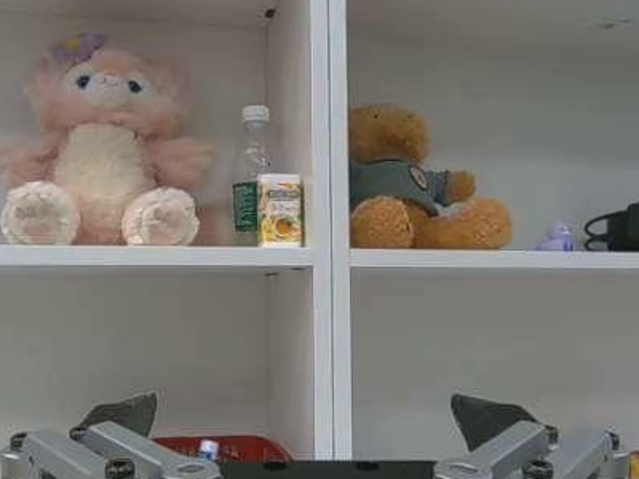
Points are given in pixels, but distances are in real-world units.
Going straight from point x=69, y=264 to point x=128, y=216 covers 3.2 inches.
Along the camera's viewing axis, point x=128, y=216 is 24.1 inches out.
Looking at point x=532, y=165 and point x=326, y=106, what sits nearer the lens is point x=326, y=106.
